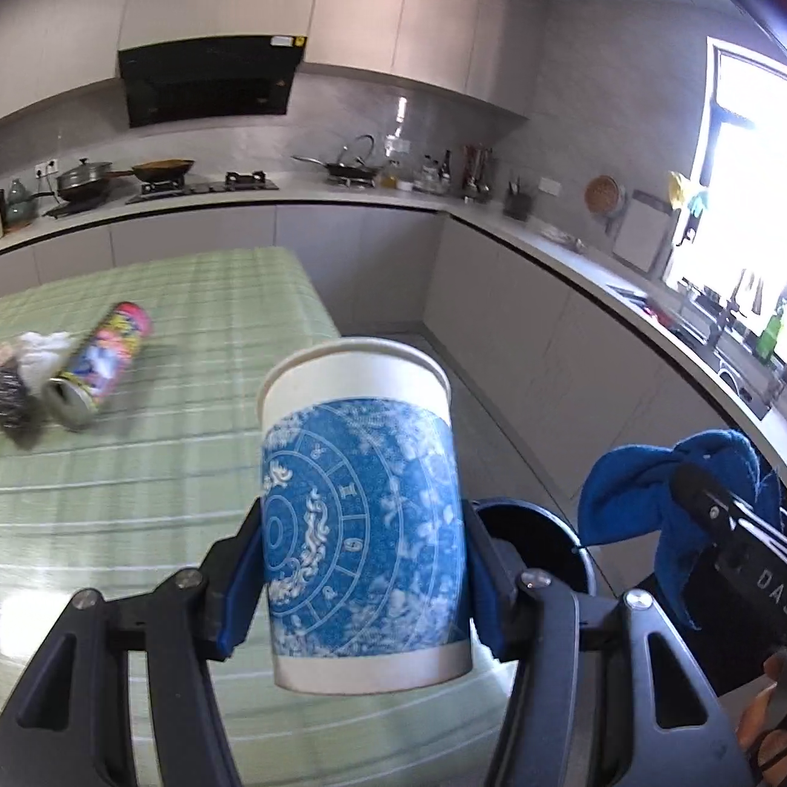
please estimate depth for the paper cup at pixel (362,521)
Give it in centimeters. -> 7.8 cm
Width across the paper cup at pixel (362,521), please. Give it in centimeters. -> 5.1 cm
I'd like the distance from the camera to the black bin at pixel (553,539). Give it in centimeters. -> 46.7 cm
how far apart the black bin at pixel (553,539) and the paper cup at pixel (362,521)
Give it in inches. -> 20.0 in
